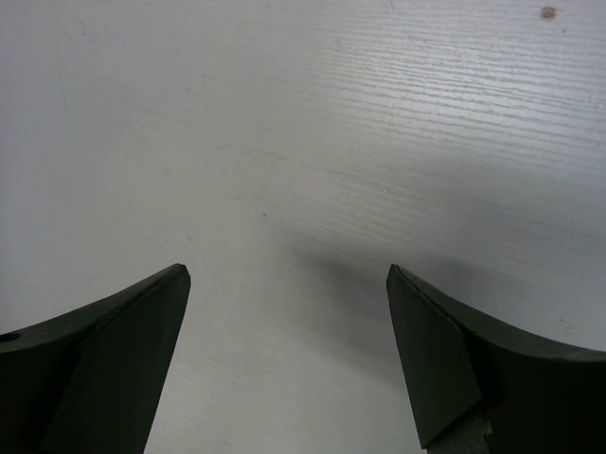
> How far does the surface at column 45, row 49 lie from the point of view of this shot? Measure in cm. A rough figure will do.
31 cm
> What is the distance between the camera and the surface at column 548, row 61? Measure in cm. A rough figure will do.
17 cm
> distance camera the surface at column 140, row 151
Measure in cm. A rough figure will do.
29 cm
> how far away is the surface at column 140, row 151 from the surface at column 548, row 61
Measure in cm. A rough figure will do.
27 cm
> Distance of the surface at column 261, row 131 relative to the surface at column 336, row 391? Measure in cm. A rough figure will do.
19 cm
